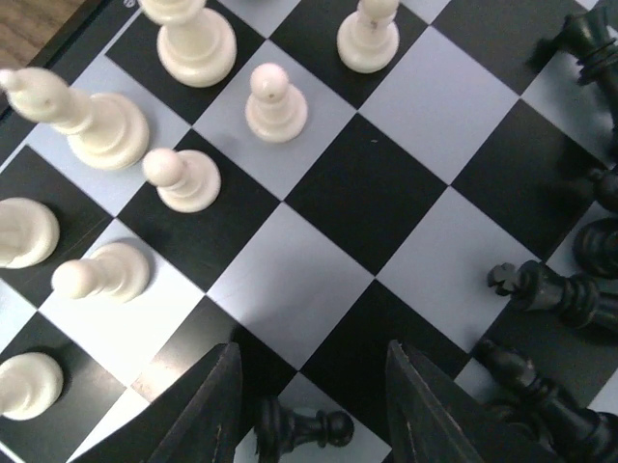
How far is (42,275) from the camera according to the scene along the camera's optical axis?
0.099 metres

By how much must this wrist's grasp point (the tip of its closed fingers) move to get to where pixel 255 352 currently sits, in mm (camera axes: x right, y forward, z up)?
(-15, 3, 3)

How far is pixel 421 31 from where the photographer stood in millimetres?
102

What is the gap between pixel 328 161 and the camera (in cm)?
10.0

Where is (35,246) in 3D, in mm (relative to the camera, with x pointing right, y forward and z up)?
(-68, 93, -4)

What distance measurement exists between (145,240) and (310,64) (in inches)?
2.54

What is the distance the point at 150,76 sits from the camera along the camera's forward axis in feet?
0.332

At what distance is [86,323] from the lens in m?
0.098

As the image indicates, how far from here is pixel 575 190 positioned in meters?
0.100

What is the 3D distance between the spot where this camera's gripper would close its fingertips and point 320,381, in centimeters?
0.5

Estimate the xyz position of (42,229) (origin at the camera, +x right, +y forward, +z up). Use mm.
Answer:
(-67, 94, 1)

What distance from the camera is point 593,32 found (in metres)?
0.092

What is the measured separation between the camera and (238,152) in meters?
0.100

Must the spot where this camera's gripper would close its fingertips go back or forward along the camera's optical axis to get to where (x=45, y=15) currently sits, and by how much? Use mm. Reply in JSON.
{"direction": "forward", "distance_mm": 24}

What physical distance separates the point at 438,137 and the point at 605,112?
1.83 inches

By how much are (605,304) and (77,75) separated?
0.477 ft

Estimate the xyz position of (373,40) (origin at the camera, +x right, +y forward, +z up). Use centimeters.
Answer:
(1.6, 9.2, 4.7)

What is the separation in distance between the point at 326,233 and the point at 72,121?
0.063m

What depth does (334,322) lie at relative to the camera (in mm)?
98

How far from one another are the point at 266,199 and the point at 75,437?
0.260ft

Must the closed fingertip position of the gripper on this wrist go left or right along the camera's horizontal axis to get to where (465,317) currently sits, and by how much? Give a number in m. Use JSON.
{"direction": "right", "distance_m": 0.040}

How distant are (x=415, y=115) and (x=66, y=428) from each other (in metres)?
0.124
